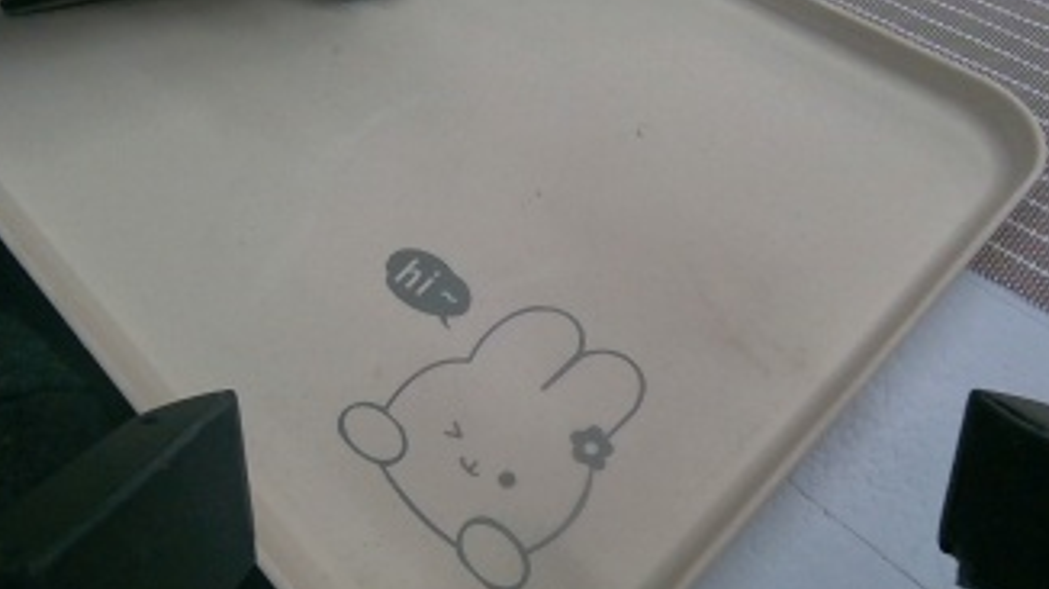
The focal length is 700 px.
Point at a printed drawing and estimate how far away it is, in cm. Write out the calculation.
Pixel: (487, 442)
Edge pixels: (415, 515), (584, 347)
Span in the image = √((584 − 415)² + (515 − 347)²) = 238 px
True span ≈ 6.6 cm
Depth = focal length × true span / span in the image = 700 × 6.6 / 238 = 19.4 cm
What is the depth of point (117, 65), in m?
0.270
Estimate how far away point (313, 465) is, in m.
0.186
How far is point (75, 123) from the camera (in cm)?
25.5
